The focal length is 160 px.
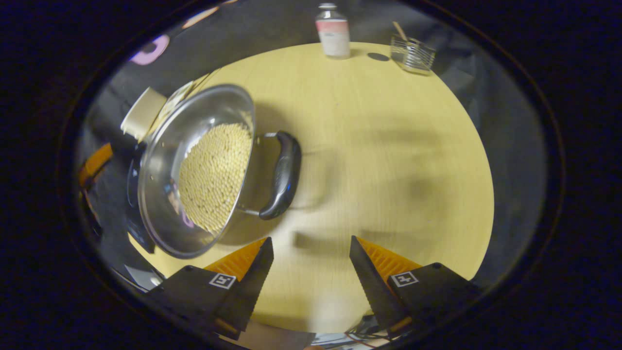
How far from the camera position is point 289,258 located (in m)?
0.160

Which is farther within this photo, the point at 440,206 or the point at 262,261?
the point at 440,206

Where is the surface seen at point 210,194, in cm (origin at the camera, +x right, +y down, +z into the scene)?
(-15.4, 2.6, 20.0)

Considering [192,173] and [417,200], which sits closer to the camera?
[417,200]

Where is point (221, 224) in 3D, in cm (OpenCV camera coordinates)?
(-12.5, 7.2, 18.2)

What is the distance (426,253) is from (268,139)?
26.9cm

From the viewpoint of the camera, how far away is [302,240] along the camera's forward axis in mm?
163

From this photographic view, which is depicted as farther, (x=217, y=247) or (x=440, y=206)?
(x=217, y=247)

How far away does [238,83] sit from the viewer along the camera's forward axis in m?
0.273

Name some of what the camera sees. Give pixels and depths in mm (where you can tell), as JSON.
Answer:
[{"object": "steel pot", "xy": [189, 165], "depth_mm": 230}, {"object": "small bottle", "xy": [333, 31]}, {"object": "wire holder", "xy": [410, 48]}]

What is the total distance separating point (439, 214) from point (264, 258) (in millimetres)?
199

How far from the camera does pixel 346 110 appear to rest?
19.7 cm

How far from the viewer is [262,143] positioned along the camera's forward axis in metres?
0.204

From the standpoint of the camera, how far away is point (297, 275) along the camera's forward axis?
15.2cm

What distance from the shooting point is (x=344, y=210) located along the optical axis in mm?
163

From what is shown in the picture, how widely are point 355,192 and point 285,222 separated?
8.8cm

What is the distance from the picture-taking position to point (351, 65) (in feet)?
0.745

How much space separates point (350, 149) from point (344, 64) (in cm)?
23.3
